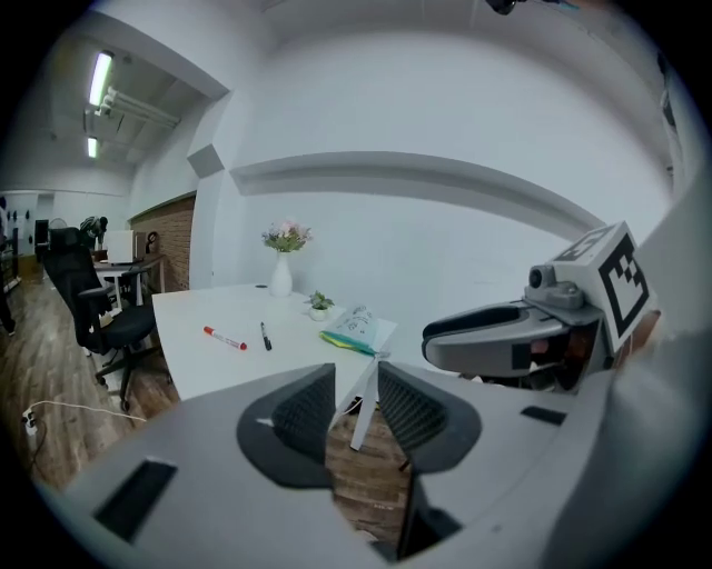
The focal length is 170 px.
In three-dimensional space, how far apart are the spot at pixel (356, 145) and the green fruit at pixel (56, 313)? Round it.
I can't tell, because I don't see any green fruit.
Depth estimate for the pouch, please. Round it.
44cm
